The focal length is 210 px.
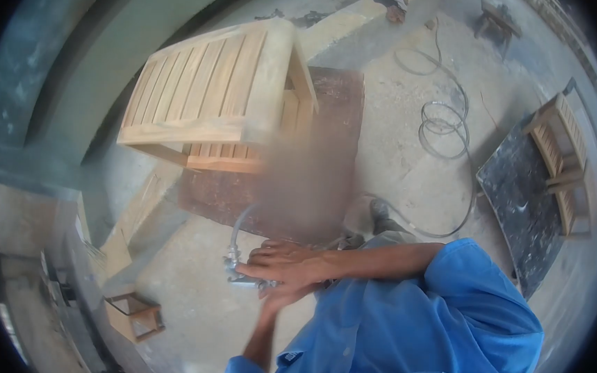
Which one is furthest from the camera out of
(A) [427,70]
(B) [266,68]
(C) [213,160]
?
(A) [427,70]

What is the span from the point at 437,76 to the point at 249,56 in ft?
5.745

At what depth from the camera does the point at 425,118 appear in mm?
1295

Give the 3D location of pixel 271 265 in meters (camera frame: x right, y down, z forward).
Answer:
(-0.046, 0.133, 0.340)

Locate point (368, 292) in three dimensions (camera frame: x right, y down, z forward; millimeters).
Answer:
(115, 174, 306)

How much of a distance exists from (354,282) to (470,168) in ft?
4.676

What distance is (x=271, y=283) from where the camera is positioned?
34.0 cm

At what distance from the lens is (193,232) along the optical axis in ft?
5.151

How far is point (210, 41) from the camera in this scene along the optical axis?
38.6 centimetres

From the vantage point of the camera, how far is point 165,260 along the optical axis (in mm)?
1672

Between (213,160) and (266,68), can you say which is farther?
(213,160)

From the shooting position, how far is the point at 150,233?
1329mm

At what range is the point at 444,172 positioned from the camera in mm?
1226

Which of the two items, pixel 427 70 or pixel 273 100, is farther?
pixel 427 70

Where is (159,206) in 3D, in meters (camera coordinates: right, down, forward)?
(-0.897, 0.135, 1.170)

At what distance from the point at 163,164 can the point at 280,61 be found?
1.094 metres

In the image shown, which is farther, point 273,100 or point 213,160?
point 213,160

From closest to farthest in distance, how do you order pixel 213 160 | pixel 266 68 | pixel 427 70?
pixel 266 68 → pixel 213 160 → pixel 427 70

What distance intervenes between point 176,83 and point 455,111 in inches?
70.48

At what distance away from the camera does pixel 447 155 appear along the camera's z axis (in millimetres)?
1235

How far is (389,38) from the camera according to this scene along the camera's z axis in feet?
4.429

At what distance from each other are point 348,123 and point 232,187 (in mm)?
517

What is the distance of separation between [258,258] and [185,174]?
702 mm
